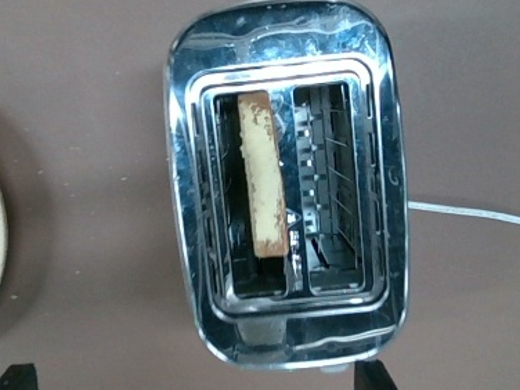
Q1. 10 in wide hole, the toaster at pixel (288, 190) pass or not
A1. yes

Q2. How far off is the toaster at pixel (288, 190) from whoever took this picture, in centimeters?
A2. 35.7 cm

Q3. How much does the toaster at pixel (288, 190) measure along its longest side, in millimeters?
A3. 249 mm

